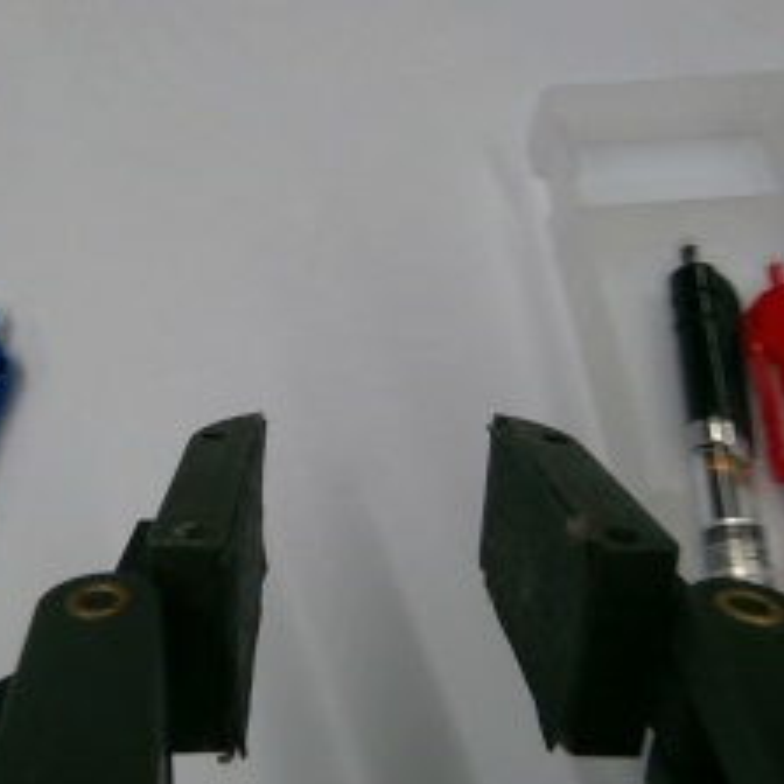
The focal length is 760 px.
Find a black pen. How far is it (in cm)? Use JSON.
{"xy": [705, 299], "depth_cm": 18.2}
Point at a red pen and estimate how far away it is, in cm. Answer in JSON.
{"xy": [782, 341], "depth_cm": 17.7}
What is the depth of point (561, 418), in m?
0.182
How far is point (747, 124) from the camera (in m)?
0.217
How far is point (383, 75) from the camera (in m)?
0.235
